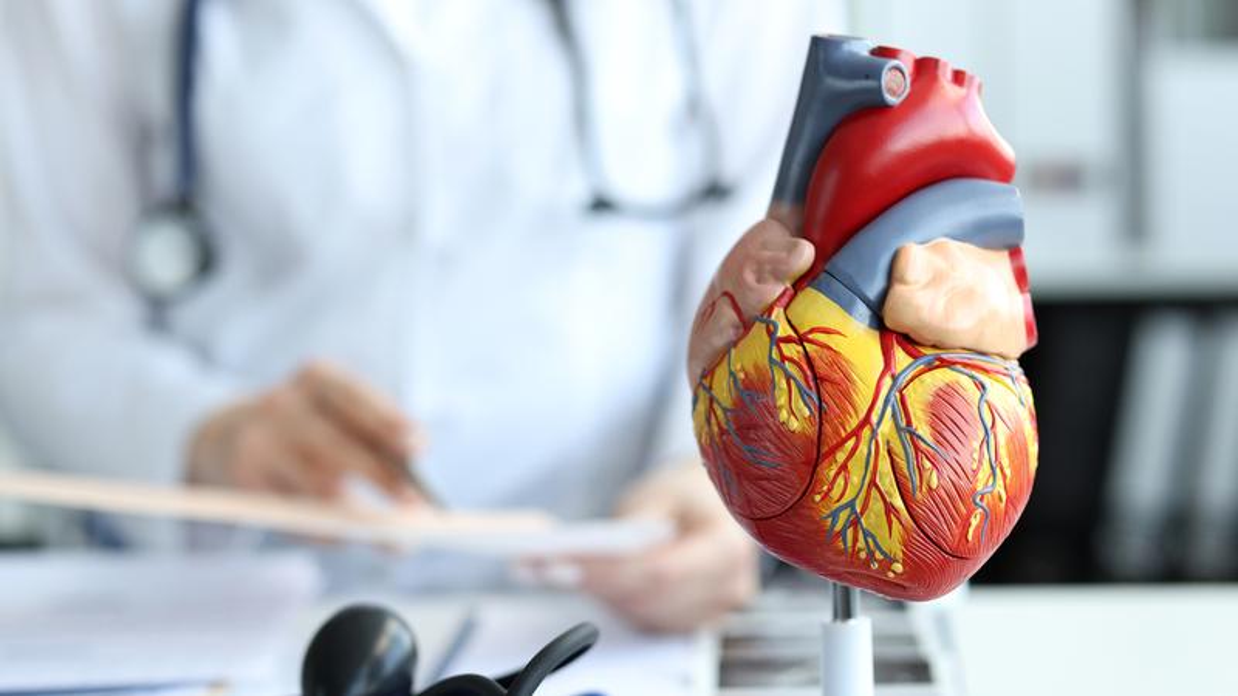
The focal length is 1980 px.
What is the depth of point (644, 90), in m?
0.88
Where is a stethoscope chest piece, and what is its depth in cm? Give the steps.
Location: (169, 252)
Edges: (153, 300), (183, 204)
Apparent span = sqrt((183 - 153)^2 + (300 - 204)^2) = 101 px
Actual span: about 4.4 cm
Depth = focal length * actual span / apparent span = 1980 * 4.4 / 101 = 86.3 cm
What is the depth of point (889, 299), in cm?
50.6
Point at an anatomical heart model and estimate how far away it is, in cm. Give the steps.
Location: (875, 334)
Edges: (861, 585), (889, 51)
Apparent span = sqrt((889 - 861)^2 + (585 - 51)^2) = 535 px
Actual span: about 13.8 cm
Depth = focal length * actual span / apparent span = 1980 * 13.8 / 535 = 51.1 cm
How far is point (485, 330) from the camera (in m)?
0.86
